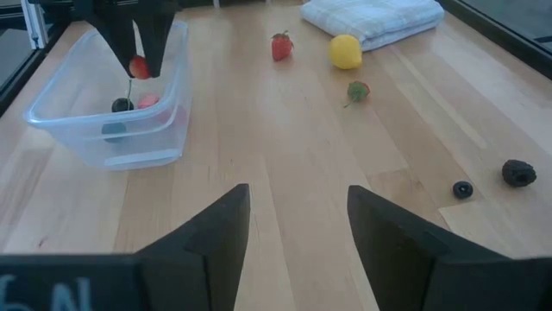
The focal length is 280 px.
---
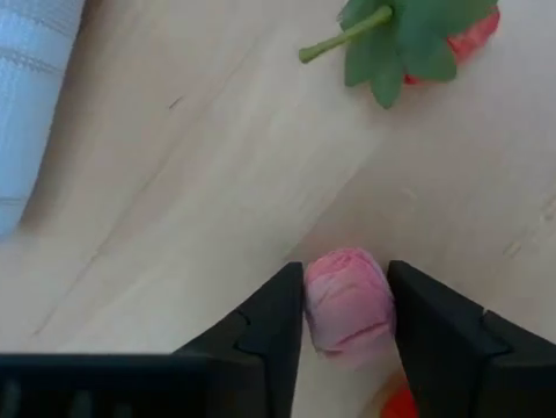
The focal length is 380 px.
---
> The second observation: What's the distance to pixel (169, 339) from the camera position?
4.9 inches
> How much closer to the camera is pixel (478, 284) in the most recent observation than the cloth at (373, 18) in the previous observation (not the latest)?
11.4 inches
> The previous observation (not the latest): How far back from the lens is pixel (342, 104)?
13.0 inches
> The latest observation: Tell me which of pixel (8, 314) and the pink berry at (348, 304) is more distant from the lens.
Pixel (8, 314)
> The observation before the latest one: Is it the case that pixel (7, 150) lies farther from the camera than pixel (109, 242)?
Yes
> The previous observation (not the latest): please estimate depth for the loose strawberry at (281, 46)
15.6 inches
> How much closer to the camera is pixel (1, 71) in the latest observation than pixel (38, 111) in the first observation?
4.6 inches
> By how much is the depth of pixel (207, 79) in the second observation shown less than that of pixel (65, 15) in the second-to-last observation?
15.6 inches
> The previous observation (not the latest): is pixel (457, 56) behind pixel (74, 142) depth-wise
Yes
